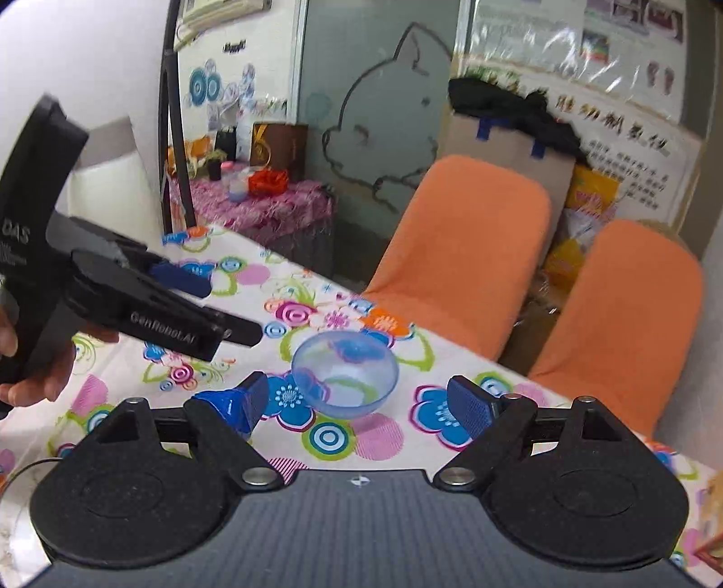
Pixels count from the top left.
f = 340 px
Prompt: Give me the range from the camera to the bowl at pixel x=346, y=373.
Response: 35.2 centimeters

Prompt: I need to know: is pixel x=506, y=246 nearer the camera than pixel x=456, y=151 is? True or false?
Response: true

Prompt: I'd like the distance from the camera to pixel x=558, y=255.
Response: 93.4 centimeters

Prompt: checking depth order, pixel x=231, y=104 or pixel x=520, y=156 nearer the camera?
Response: pixel x=520, y=156

Prompt: which one is more distant pixel x=471, y=263 or pixel x=215, y=536
Response: pixel x=471, y=263

Prompt: Could you work out the distance between pixel x=456, y=151 and the bowl at pixel x=346, y=373?
Response: 88.0 centimeters

